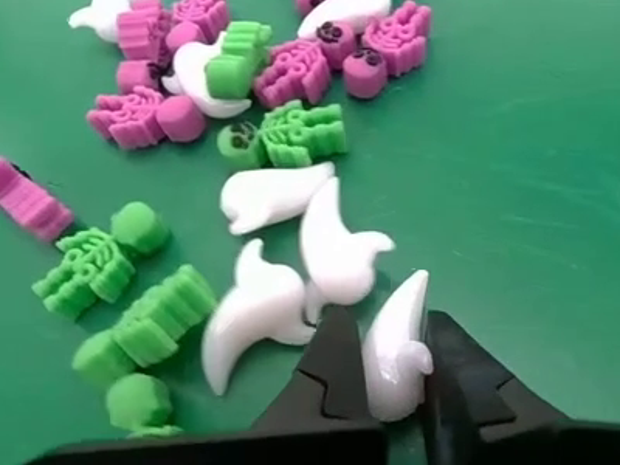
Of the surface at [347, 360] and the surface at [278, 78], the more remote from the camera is the surface at [278, 78].
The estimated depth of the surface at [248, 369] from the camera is 10.5 centimetres.
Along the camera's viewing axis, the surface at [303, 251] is 11.2 centimetres out.
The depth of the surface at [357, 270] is 10.5 centimetres.
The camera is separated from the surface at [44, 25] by 17.5 centimetres.
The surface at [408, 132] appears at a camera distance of 12.7 centimetres.
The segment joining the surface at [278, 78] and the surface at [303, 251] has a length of 4.9 centimetres.
